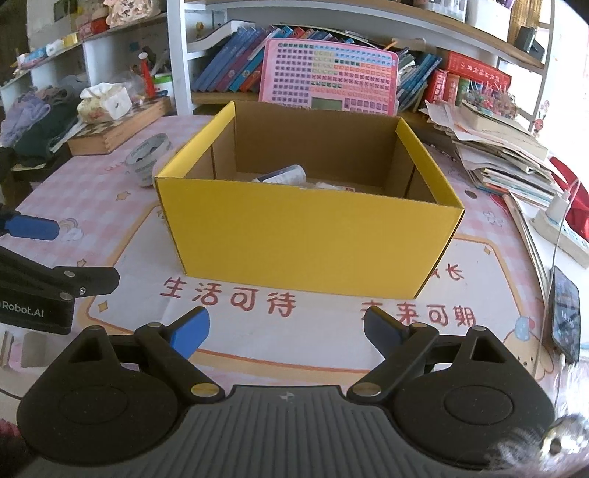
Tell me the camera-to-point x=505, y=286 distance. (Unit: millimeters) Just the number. 273
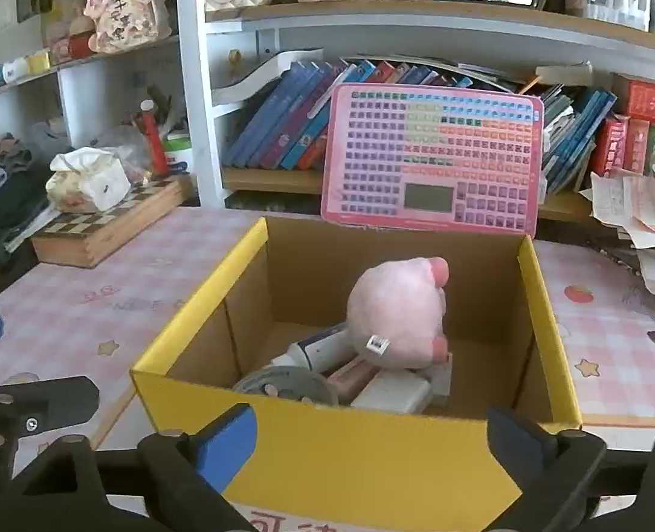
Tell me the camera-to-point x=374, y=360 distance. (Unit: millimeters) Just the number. 306
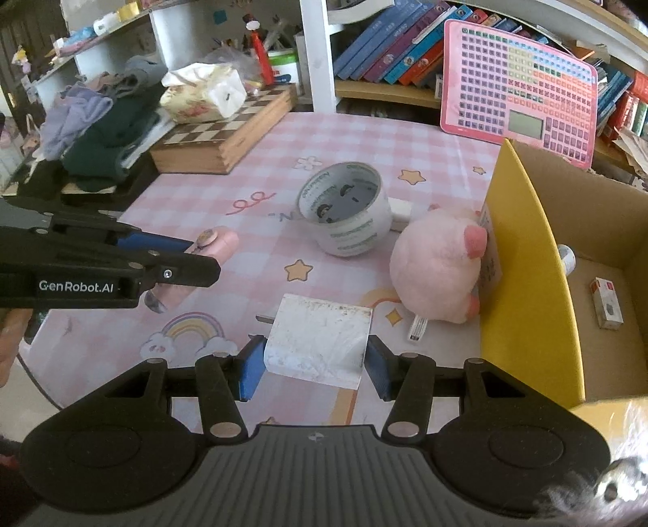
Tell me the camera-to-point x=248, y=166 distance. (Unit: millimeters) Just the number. 415
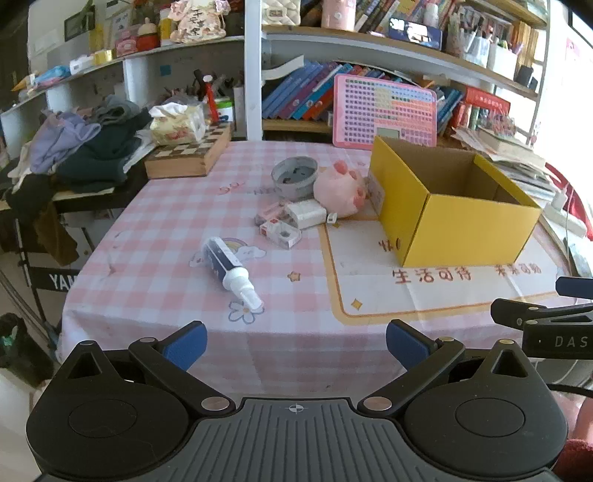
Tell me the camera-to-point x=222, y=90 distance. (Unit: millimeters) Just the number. 763
